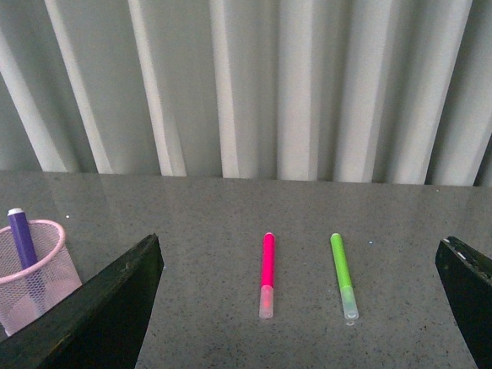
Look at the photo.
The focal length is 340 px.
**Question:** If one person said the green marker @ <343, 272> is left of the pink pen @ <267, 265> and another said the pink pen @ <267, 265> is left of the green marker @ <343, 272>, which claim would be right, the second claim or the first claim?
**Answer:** the second claim

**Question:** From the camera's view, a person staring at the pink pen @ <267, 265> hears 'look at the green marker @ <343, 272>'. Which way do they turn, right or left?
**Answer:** right

